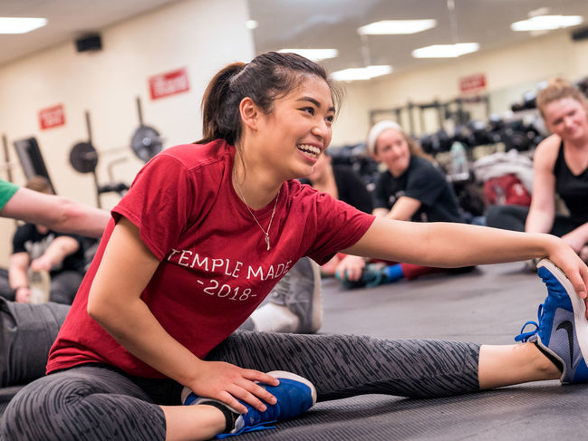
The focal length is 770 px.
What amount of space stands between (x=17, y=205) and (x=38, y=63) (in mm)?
8403

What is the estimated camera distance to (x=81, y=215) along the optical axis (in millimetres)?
2085

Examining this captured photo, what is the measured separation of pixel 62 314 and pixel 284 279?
84 centimetres

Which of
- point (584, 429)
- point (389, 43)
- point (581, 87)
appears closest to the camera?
point (584, 429)

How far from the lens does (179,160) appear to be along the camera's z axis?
1.49 metres

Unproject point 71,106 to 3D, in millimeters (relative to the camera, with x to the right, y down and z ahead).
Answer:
(-2763, -1418, 9705)

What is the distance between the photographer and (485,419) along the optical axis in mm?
1463

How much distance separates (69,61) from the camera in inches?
375

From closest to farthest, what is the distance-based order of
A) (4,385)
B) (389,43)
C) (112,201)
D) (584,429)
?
(584,429), (4,385), (389,43), (112,201)

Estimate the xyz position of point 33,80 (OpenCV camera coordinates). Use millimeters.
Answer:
(-3360, -1812, 10105)

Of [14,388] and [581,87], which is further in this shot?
[581,87]

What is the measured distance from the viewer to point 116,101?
30.0 ft

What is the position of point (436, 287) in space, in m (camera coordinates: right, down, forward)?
(0.76, 0.36, 4.05)

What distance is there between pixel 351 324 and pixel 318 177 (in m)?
1.55

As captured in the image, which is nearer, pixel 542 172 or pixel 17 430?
pixel 17 430

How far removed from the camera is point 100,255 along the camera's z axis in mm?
1596

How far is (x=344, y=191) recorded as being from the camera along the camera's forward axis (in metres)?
4.65

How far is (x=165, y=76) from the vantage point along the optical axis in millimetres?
8515

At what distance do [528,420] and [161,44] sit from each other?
7.67m

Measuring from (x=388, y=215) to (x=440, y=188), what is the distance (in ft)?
1.15

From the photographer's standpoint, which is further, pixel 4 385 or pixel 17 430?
pixel 4 385

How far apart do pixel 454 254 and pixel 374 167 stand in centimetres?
567

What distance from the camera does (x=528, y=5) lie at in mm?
7659
